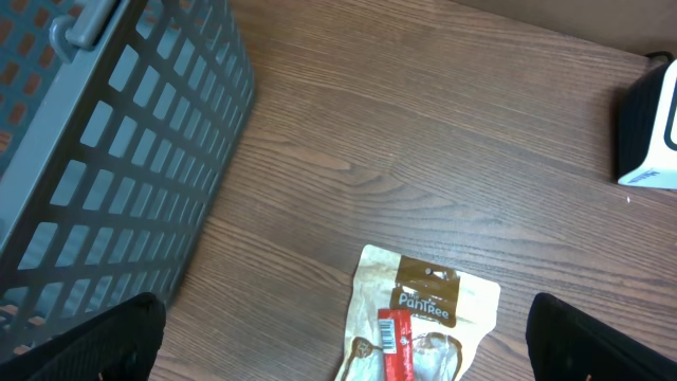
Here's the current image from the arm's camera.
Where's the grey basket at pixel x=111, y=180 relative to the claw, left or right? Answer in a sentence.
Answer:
To bring the tool in line with the grey basket at pixel x=111, y=180, nudge it left.
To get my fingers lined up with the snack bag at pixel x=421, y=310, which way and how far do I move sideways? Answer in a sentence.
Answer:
Compared with the fingertips, the snack bag at pixel x=421, y=310 sits off to the side by 85 millimeters to the right.
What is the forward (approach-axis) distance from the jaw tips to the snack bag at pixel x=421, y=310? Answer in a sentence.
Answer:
For the fingertips to be even with the snack bag at pixel x=421, y=310, the arm must advance 196 millimeters.
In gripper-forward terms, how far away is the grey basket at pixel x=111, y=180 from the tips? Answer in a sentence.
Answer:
Moving straight along its axis, the tool tip reaches the level of the grey basket at pixel x=111, y=180 after 125 millimeters.
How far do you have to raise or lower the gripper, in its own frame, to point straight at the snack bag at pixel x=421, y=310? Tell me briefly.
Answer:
Shift 196 millimeters down.
